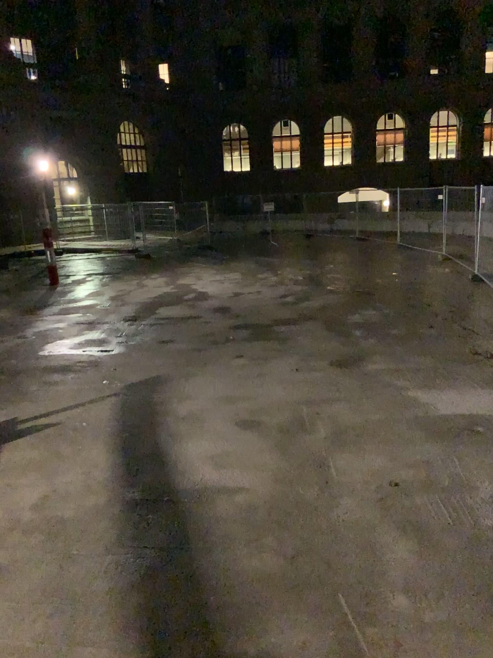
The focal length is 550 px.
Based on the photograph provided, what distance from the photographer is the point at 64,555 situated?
326cm

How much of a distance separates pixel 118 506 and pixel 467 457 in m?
2.56

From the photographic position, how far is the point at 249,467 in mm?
4113

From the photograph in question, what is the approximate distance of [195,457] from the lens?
4.30 meters

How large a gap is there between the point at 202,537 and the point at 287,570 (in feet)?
1.93

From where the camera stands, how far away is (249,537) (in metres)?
3.33

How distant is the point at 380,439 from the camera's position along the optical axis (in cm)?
443

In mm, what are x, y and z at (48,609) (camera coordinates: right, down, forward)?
(-1038, 1516, 2877)

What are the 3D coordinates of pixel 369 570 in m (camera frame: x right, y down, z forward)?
(0.69, 1.38, 3.02)

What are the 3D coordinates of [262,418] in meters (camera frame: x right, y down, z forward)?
(0.15, 0.88, 4.95)

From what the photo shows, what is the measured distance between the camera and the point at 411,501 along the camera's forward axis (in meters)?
3.60

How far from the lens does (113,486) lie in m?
3.96

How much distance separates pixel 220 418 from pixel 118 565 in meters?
1.96

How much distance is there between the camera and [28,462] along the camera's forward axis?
436 centimetres

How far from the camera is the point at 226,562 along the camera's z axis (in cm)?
313

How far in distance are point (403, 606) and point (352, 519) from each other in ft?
2.36
